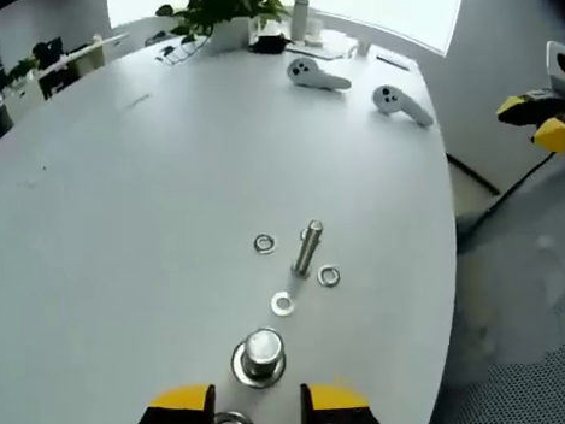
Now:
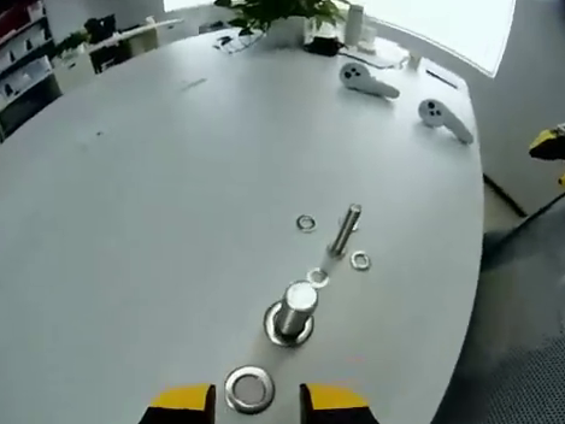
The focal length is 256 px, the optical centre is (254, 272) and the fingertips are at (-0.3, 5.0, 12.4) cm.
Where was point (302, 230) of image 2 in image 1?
[261, 252]
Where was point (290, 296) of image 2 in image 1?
[252, 348]
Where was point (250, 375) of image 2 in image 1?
[229, 420]
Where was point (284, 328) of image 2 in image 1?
[253, 371]
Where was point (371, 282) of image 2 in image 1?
[342, 297]
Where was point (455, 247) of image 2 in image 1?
[427, 240]
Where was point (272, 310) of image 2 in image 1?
[239, 349]
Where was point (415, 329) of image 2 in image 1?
[395, 340]
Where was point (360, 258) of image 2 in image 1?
[328, 272]
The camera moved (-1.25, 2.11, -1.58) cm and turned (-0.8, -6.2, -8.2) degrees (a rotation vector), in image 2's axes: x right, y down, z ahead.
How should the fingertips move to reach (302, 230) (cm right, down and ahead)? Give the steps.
Same point in image 1: (261, 252)
Lens distortion: small
Corrected for the turn = (261, 252) rotated by (0.8, 6.2, 8.2) degrees = (292, 251)
Parallax in y = 251 - 230 = 21 px
Pixels from centre = 251 - 272 = -21 px
Depth = (focal length · move down - pixels from centre · move ahead) / parallax = (256 · 2.11 - (-21) · (-1.58)) / 21 = (540.16 - 33.18) / 21 = 506.98 / 21 = 24.1 cm
Right of the camera ≈ 4.7 cm
Down from the camera ≈ -4.0 cm
Offset = (right, down, depth) - fingertips = (4.7, -4.0, 24.1) - (-0.3, 5.0, 12.4) = (5.0, -9.0, 11.7) cm
Between the fingers? no
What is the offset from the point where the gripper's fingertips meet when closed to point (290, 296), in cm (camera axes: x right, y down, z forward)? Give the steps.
Same point in image 1: (252, 348)
Lens distortion: small
Corrected for the turn = (252, 348) rotated by (0.8, 6.2, 8.2) degrees = (269, 345)
Parallax in y = 345 - 296 = 49 px
Pixels from centre = 345 - 272 = 73 px
Depth = (focal length · move down - pixels from centre · move ahead) / parallax = (256 · 2.11 - 73 · (-1.58)) / 49 = (540.16 - (-115.34)) / 49 = 655.5 / 49 = 13.4 cm
Right of the camera = (x - centre x) · depth / focal length = (290 - 254) · 13.4 / 256 = 1.9 cm
Down from the camera = (y - centre y) · depth / focal length = (296 - 272) · 13.4 / 256 = 1.3 cm
Offset = (right, down, depth) - fingertips = (1.9, 1.3, 13.4) - (-0.3, 5.0, 12.4) = (2.2, -3.7, 1.0) cm
Between the fingers? no
